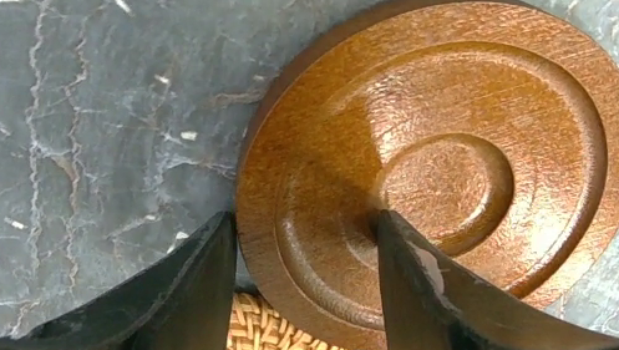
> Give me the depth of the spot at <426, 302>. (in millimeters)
87
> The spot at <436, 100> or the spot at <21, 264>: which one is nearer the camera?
spot at <436, 100>
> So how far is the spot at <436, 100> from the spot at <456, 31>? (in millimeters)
17
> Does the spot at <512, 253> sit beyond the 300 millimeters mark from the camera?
Nope
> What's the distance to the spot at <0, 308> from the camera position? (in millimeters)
158
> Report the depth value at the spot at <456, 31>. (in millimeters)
120
